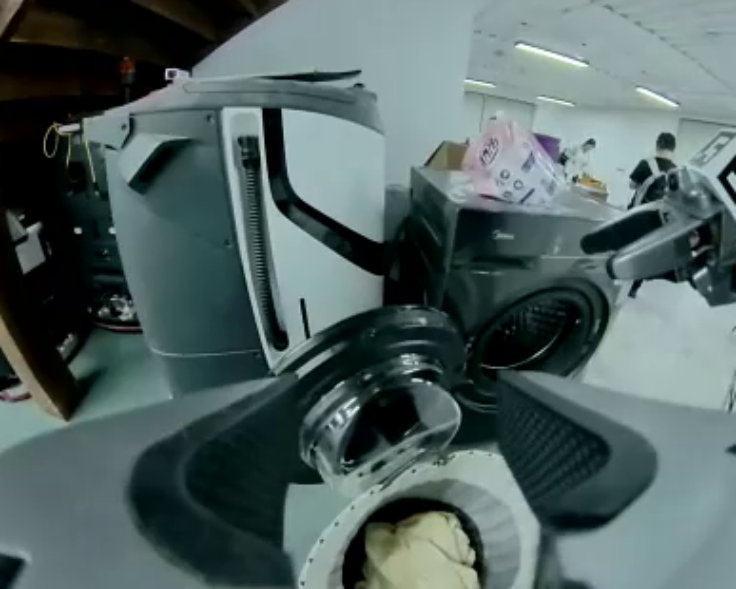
pixel (x=312, y=411) distance from viewpoint: 18in
distance from camera to pixel (x=225, y=124): 17in
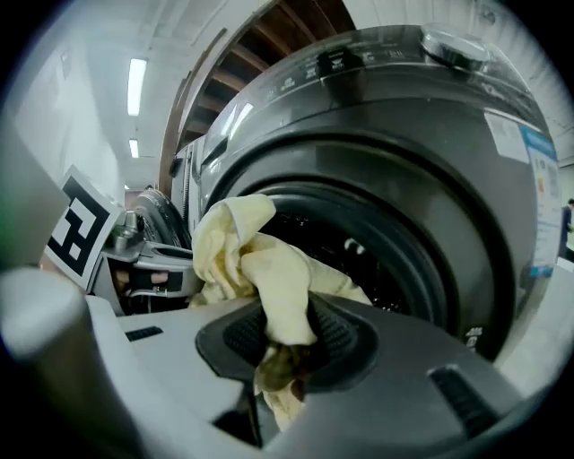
pixel (x=182, y=139) distance from viewpoint: 39in
distance from camera to pixel (x=181, y=164): 23in
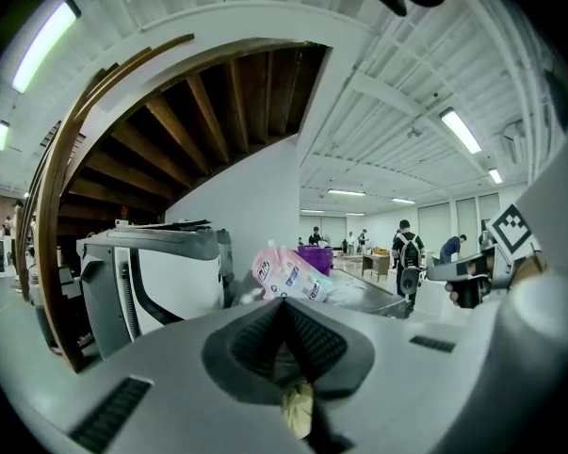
pixel (x=386, y=116) distance from viewpoint: 52in
distance from camera to pixel (x=248, y=243): 66in
